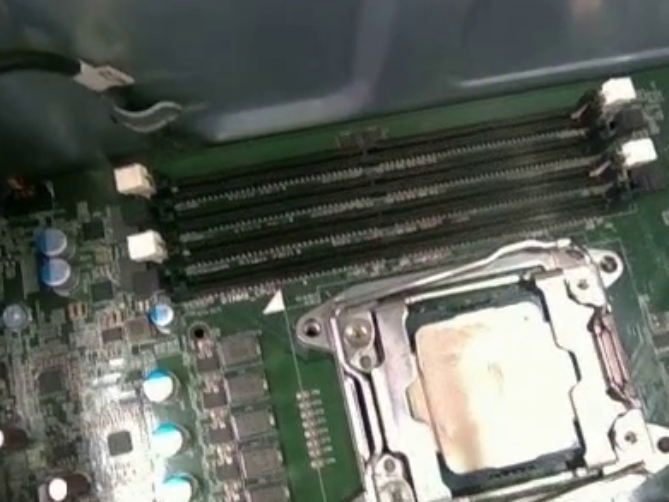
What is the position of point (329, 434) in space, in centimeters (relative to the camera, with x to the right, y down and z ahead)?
(-0.1, 5.2, 19.2)

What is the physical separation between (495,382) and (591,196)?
6.8 centimetres

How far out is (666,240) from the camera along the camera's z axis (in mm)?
211

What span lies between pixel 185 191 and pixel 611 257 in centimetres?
13.2

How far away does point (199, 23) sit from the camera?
16.6 cm

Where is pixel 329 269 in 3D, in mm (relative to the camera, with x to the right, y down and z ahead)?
(-1, 6, 203)

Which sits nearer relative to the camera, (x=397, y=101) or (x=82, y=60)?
(x=82, y=60)

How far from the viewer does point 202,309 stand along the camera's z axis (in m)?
0.200

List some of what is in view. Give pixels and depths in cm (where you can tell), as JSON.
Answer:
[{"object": "cpu cover", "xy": [594, 364], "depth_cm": 19.3}, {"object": "thin wire lever", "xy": [467, 271]}]

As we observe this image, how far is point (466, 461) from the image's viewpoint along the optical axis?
0.603 feet

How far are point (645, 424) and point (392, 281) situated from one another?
0.281ft

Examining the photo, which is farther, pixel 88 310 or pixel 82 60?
pixel 88 310

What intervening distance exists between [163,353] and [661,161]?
16.9cm

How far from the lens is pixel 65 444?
188mm

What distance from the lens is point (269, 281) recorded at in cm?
20.3

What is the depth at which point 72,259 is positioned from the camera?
20.3cm

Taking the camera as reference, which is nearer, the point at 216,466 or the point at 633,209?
the point at 216,466

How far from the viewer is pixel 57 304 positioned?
199 mm
